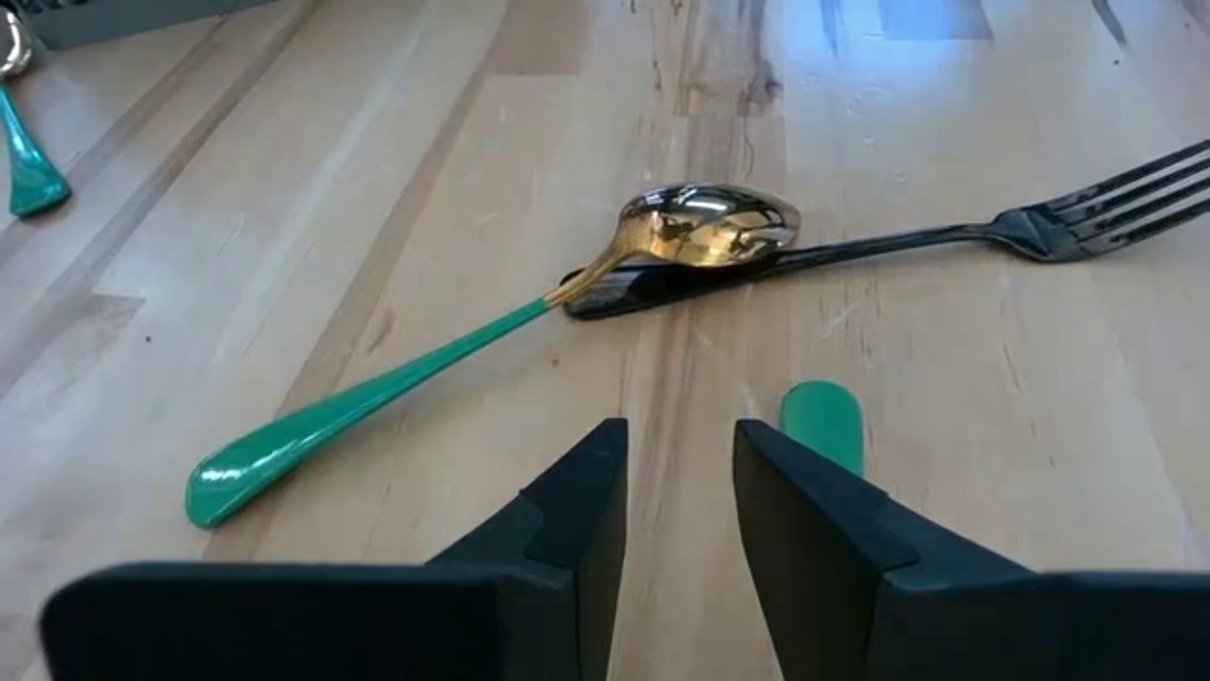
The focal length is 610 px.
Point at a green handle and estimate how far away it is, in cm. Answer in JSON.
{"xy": [821, 409], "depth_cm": 15.8}
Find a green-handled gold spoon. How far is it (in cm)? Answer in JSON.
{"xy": [704, 226], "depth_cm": 18.9}
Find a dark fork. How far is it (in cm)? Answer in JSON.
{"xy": [1065, 229], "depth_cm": 18.7}
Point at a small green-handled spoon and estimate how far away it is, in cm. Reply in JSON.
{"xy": [40, 190], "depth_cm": 25.3}
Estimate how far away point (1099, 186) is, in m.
0.197
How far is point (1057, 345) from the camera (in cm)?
16.7
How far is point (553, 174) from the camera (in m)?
0.231
